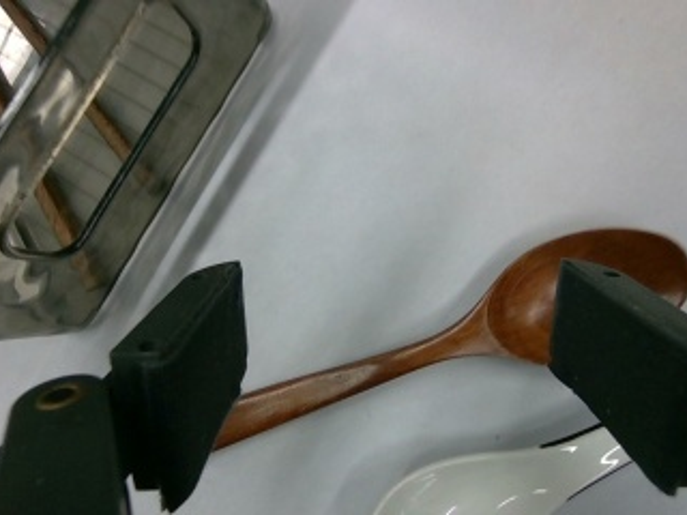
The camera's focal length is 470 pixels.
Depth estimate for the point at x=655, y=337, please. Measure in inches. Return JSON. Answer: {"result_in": 2.7}
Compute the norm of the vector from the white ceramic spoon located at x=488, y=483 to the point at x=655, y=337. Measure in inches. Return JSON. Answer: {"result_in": 4.1}
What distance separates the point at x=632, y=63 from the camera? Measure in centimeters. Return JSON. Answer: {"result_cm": 16.5}
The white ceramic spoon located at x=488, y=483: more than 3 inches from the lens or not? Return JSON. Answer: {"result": true}
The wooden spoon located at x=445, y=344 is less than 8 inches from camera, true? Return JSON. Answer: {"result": true}
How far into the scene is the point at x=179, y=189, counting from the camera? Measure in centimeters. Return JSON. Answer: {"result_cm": 18.4}
